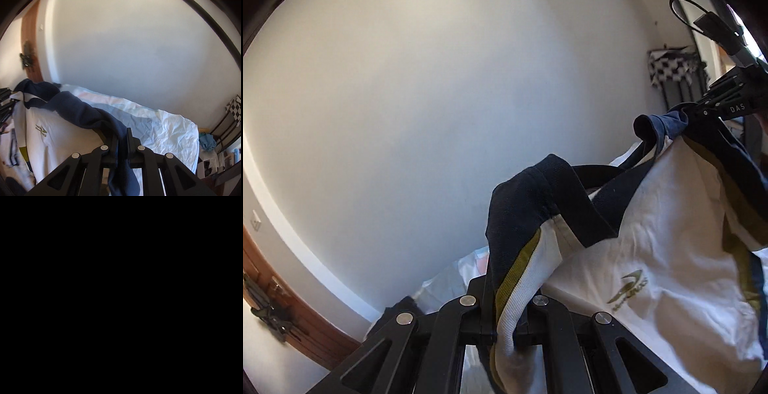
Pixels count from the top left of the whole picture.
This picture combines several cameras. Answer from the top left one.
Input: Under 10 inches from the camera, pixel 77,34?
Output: No.
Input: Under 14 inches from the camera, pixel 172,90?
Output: No.
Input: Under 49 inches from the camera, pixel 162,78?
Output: Yes.
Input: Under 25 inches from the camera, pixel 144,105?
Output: No.
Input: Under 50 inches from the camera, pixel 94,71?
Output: Yes.
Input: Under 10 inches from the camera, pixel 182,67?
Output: No.
